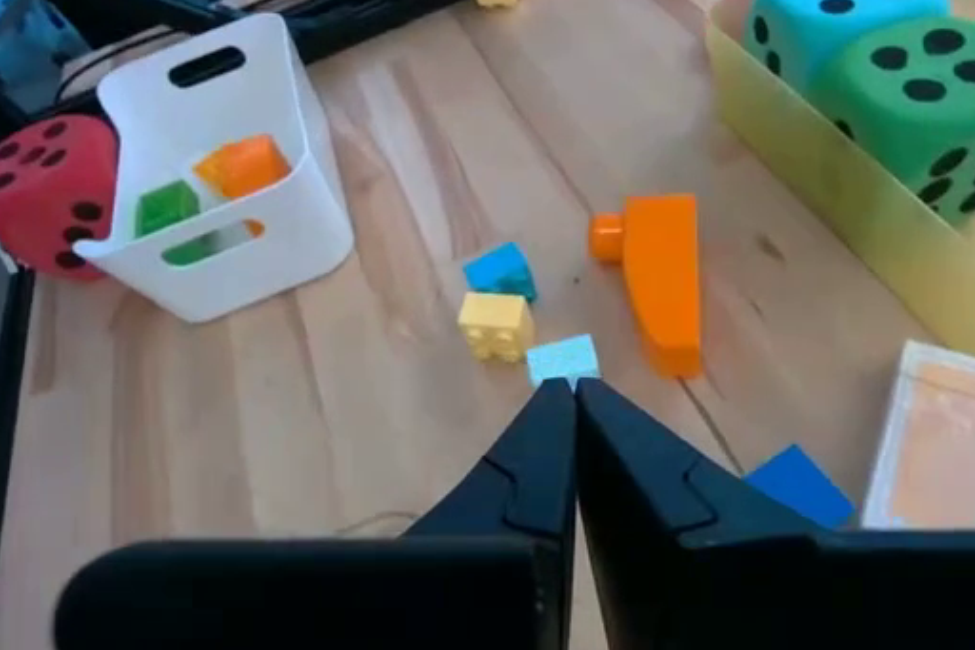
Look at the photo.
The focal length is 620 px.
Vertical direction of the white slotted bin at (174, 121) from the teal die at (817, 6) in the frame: down
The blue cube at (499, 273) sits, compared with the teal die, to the left in the photo.
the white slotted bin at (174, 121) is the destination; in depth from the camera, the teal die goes farther
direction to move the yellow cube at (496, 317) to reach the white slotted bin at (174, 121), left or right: left
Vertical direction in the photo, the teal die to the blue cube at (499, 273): down.
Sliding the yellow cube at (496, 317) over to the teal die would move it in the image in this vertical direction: up.
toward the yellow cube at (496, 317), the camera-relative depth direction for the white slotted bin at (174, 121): closer
